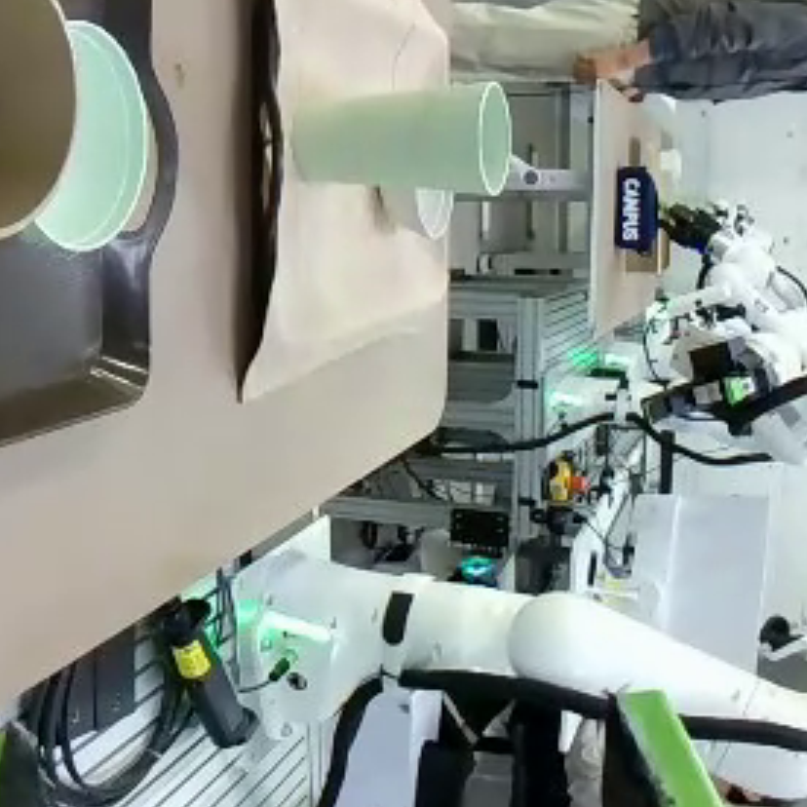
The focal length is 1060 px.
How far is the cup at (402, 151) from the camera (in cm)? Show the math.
Real size ≈ 7.0 cm
Opposite edges: (402, 95), (402, 185)
Size in pixels = 185 − 95 = 90 px
Distance = focal length × real size ÷ size in pixels = 1060 × 7.0 ÷ 90 = 82.4 cm
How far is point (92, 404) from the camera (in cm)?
57.4
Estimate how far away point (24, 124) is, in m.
0.332
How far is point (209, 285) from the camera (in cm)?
73.3
